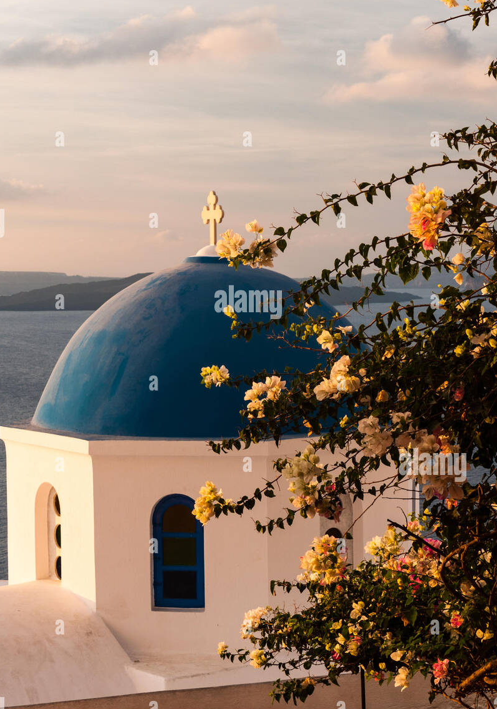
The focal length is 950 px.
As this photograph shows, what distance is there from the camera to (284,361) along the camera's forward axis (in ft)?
32.9

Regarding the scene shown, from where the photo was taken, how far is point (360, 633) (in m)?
5.40

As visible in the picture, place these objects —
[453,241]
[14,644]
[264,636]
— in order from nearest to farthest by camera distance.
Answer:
[453,241] < [264,636] < [14,644]

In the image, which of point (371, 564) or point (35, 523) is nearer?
point (371, 564)

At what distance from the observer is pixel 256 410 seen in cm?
524

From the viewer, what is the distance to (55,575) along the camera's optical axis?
11.0 meters

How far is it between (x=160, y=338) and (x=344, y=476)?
583 centimetres

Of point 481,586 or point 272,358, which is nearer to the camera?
point 481,586

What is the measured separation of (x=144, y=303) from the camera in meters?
10.7

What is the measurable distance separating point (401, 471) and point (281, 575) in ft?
17.6

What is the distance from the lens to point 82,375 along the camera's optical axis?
34.8ft

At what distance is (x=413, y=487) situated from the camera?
11307 mm

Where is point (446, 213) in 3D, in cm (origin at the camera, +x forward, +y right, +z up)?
(427, 89, 63)

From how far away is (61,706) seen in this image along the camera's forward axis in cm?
704

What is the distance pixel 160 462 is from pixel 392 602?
491 centimetres

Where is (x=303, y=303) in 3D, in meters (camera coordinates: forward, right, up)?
(4.99, 0.29, 0.27)

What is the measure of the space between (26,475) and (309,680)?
20.1 ft

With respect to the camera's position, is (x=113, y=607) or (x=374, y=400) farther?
(x=113, y=607)

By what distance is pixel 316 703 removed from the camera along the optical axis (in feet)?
24.3

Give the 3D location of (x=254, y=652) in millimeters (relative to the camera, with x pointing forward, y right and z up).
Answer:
(6192, 40, -1921)

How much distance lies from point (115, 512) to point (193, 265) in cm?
306

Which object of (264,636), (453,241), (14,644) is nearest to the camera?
(453,241)

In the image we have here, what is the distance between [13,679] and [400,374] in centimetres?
625
